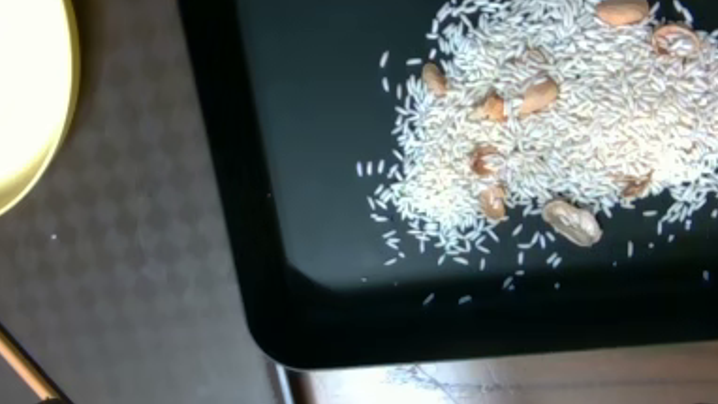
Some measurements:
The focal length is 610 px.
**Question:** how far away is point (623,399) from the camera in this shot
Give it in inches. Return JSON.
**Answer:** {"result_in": 11.6}

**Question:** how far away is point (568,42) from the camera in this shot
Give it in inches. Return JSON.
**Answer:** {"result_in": 10.1}

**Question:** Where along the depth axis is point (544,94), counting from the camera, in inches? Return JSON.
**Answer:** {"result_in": 10.3}

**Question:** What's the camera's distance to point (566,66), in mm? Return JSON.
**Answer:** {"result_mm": 258}

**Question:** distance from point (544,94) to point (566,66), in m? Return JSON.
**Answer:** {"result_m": 0.014}

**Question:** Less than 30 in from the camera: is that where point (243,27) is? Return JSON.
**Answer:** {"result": true}

